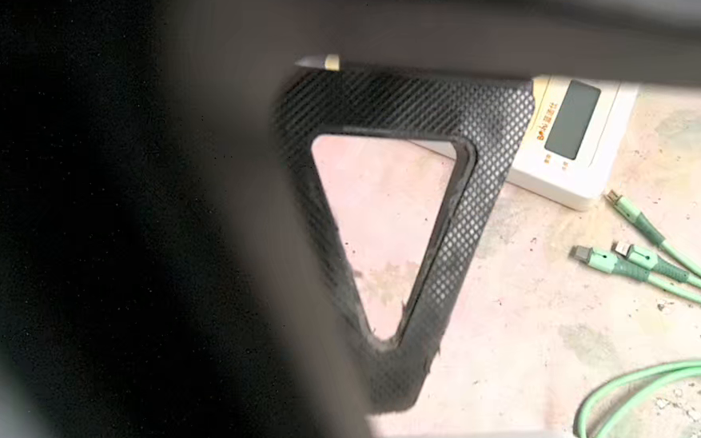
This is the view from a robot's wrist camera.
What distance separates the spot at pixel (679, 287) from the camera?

About 252 mm.

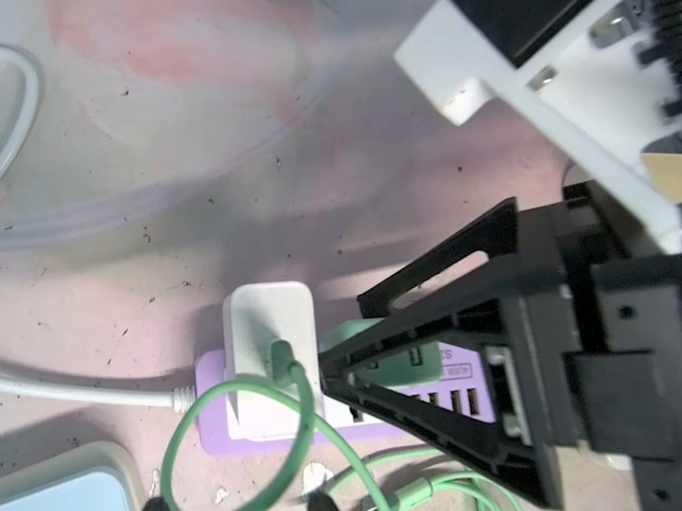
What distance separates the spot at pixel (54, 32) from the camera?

About 219 mm.

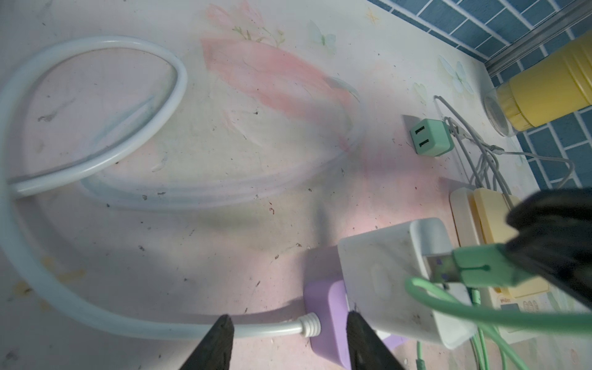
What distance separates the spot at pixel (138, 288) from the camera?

About 114 mm.

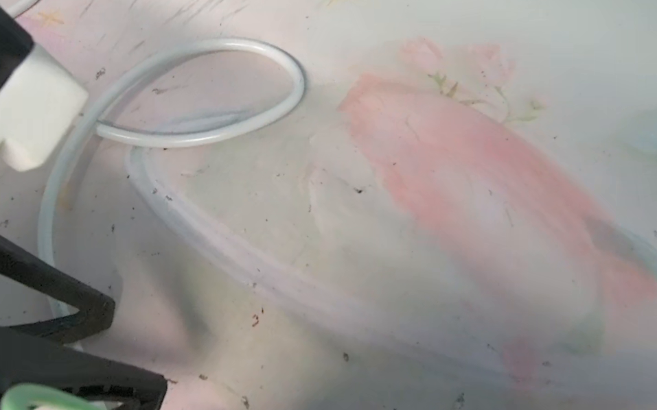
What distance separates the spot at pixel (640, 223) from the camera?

About 269 mm.

